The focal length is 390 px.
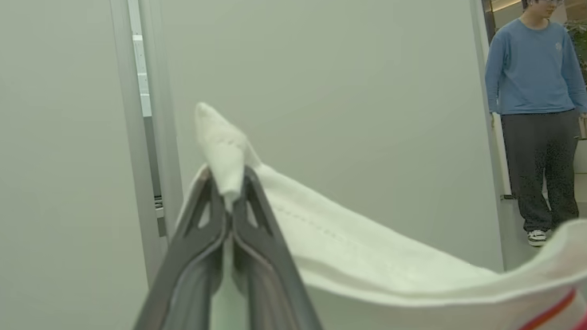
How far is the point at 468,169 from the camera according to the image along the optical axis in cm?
117.5

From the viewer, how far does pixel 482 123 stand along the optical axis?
1.22 meters

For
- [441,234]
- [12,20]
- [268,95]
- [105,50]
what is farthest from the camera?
[441,234]

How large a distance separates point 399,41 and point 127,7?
0.69 m

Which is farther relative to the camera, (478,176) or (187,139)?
(478,176)

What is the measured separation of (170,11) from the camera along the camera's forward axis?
26.11 inches

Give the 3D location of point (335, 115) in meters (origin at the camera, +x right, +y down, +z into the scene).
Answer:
(0.092, -0.112, 0.894)

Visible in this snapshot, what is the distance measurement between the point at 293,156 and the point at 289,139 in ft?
0.12

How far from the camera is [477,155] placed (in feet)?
3.95

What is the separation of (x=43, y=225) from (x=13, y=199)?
0.06 meters

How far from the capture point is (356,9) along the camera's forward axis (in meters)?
0.95

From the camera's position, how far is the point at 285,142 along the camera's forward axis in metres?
0.81

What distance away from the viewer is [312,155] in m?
0.85

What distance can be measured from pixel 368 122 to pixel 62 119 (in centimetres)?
67.2

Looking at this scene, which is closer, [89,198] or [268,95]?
[89,198]

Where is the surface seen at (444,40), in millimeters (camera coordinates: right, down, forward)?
(413, -349, 1151)

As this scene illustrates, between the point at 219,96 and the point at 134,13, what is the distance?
0.21 m

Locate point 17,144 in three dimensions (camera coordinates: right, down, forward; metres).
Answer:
(-0.406, -0.030, 0.505)

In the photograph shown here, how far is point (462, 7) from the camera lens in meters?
1.21

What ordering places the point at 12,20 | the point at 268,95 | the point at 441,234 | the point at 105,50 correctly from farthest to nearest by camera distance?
the point at 441,234 → the point at 268,95 → the point at 105,50 → the point at 12,20

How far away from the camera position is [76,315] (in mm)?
551

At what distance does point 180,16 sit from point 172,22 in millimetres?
22
